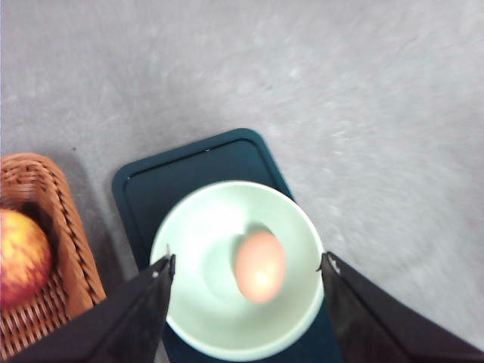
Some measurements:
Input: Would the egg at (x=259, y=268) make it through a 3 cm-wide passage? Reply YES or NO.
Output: NO
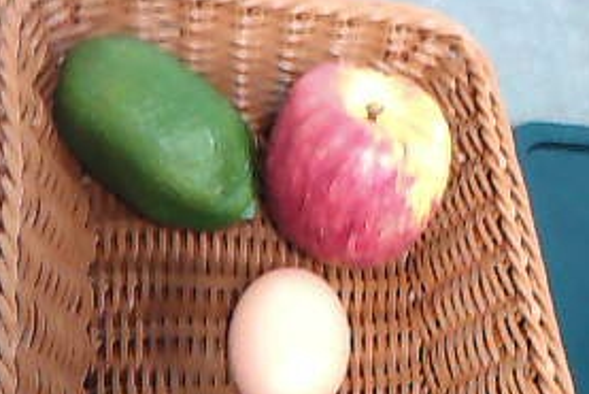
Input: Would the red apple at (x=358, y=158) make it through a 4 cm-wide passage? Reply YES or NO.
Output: NO
